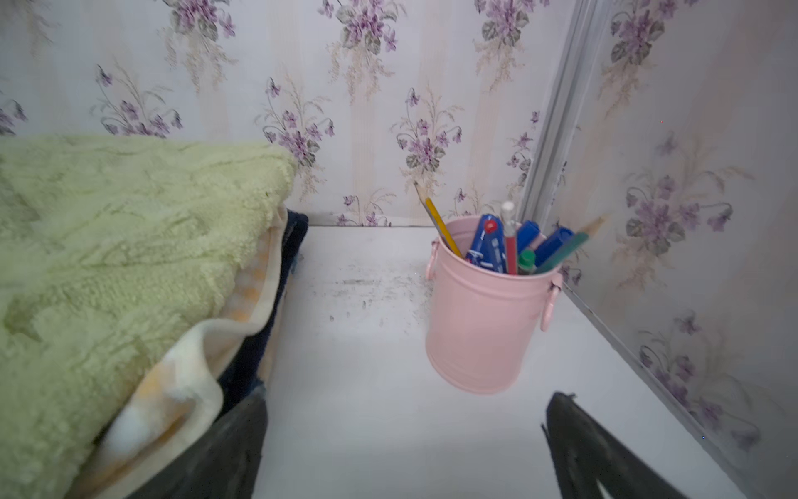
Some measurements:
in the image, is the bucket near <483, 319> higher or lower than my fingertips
Higher.
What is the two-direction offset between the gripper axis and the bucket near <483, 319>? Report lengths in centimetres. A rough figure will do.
6 centimetres right, then 5 centimetres down.
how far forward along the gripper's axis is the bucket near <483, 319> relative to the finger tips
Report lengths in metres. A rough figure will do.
~0.10 metres.
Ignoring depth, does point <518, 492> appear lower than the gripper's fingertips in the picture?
Yes.
